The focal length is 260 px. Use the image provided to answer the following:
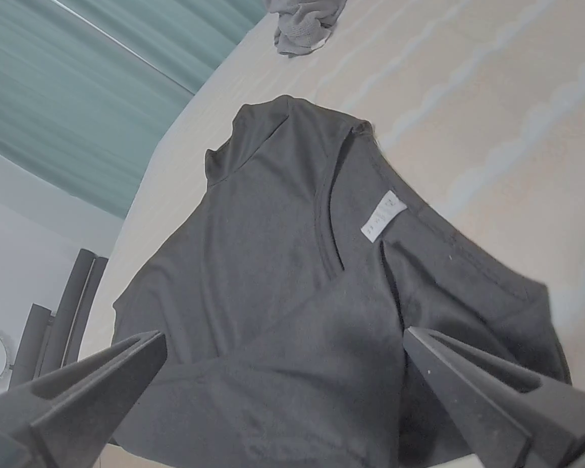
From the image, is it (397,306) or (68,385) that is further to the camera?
(397,306)

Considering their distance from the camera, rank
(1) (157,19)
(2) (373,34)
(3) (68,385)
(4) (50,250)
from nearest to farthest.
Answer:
1. (3) (68,385)
2. (2) (373,34)
3. (1) (157,19)
4. (4) (50,250)

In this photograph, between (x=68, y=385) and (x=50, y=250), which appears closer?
(x=68, y=385)

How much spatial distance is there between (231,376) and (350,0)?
571 millimetres

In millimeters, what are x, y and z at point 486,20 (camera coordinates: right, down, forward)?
(169, -174, 147)

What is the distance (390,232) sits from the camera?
6.12 inches

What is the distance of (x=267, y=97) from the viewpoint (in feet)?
1.310

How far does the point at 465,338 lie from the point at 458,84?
0.554ft

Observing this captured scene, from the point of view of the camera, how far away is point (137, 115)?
5.341 feet

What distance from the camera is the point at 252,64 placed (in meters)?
0.590

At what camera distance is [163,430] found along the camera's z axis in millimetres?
228

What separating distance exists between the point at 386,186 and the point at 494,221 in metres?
0.075

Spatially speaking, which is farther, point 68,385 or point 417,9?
point 417,9

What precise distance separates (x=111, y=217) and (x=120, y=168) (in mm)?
670

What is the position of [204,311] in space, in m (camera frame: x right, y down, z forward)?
(-0.091, 0.083, 0.264)

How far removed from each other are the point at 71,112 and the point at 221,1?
4.644 feet

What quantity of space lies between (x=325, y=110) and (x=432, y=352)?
23.9 cm

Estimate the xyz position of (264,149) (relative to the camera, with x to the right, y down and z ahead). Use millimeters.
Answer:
(-34, -103, 309)

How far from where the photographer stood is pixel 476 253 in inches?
4.56

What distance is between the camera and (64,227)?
76.05 inches

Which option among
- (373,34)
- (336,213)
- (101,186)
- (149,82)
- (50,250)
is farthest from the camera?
(101,186)

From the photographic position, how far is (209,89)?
93.1 centimetres

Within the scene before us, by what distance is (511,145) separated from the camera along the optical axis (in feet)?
0.386
